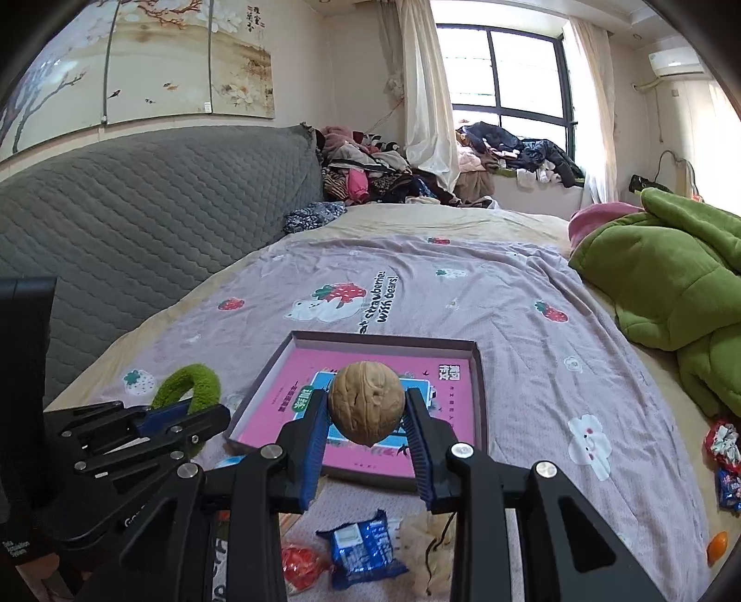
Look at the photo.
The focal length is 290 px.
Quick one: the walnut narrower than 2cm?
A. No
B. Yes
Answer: A
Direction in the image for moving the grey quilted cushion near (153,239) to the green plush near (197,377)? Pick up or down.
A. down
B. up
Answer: A
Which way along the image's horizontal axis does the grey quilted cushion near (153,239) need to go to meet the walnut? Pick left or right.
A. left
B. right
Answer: B
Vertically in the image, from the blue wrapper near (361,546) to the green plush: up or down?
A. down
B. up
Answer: B
